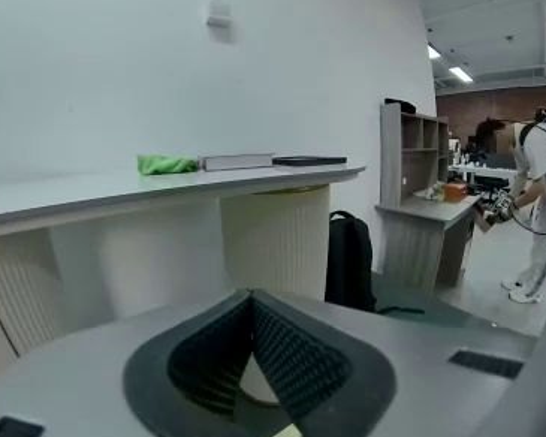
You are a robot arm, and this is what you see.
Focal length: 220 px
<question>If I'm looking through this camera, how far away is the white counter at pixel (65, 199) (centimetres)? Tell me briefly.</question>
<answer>Depth: 19.4 cm.</answer>
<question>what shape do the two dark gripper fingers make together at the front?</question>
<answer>they come together in a pointed, upside-down v shape.</answer>
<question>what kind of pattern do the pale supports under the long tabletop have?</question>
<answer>vertical ridges</answer>
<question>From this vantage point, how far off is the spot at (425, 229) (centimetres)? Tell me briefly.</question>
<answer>113.1 cm from the camera.</answer>
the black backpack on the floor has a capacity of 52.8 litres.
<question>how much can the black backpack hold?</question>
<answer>it can hold 52.8 litres.</answer>
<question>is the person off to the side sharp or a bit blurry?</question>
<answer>they look a bit soft and blurry.</answer>
